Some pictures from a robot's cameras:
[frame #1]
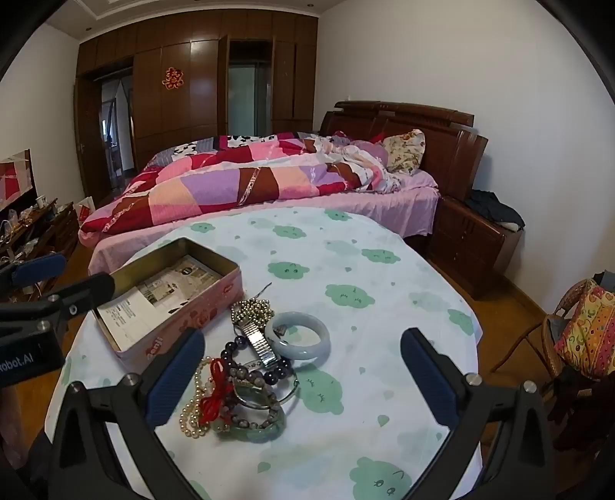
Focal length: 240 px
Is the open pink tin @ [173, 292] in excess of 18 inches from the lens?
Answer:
No.
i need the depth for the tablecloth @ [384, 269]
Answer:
Estimated at 14.8 inches.
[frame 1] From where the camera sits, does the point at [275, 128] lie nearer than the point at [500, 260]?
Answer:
No.
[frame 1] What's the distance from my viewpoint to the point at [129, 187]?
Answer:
It's roughly 42.6 inches from the lens.
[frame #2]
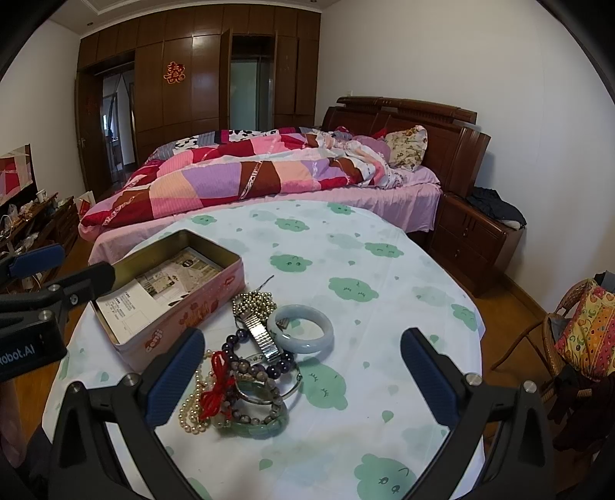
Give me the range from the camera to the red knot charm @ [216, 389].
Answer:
6.8 inches, roughly.
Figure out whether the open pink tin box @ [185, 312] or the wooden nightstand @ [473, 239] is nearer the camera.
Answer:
The open pink tin box sits closer.
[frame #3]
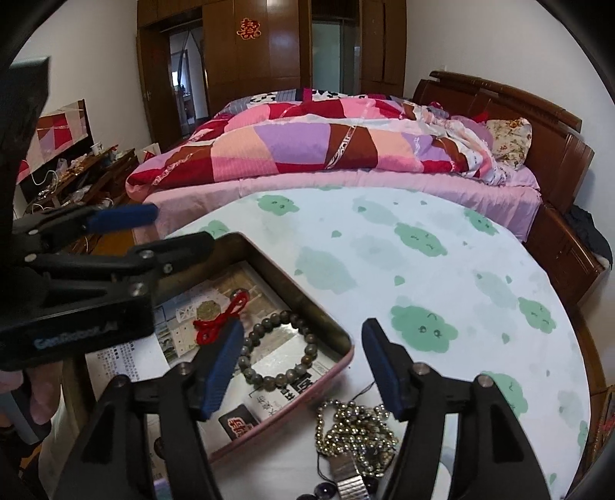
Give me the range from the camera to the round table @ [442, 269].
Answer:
Roughly 8.8 inches from the viewpoint.
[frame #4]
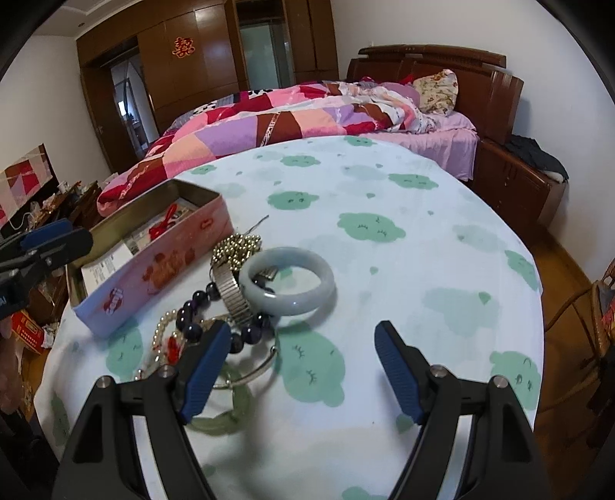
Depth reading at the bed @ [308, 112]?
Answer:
35.3 inches.
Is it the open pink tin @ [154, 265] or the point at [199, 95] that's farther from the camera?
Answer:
The point at [199, 95] lies farther out.
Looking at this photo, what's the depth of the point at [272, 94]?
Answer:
Approximately 40.3 inches.
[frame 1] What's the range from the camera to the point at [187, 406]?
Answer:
Its depth is about 7.1 inches.
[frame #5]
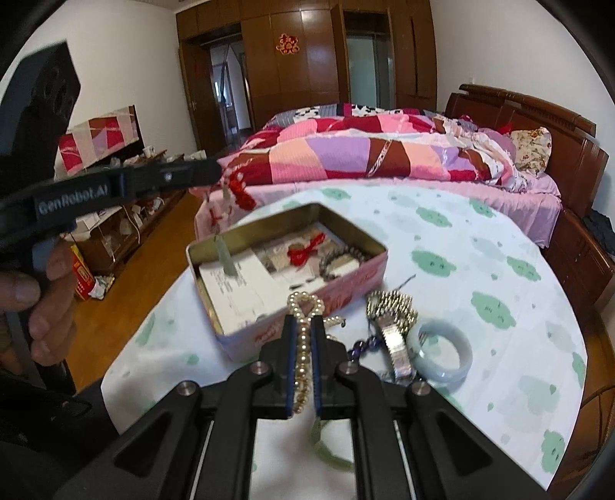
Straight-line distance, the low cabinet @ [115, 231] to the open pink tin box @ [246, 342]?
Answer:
Just about 66.4 inches.
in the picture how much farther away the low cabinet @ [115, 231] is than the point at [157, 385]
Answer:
My estimate is 43.4 inches.
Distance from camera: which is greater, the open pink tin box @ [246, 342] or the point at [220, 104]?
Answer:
I'd go with the point at [220, 104].
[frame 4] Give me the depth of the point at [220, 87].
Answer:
Depth: 92.2 inches.
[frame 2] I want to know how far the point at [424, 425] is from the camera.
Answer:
Looks like 6.3 inches.
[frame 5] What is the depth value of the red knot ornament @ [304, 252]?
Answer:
It's 12.2 inches away.
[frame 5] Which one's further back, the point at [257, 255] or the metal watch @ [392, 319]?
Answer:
The point at [257, 255] is the more distant one.
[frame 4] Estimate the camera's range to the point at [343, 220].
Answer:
The depth is 9.7 inches.
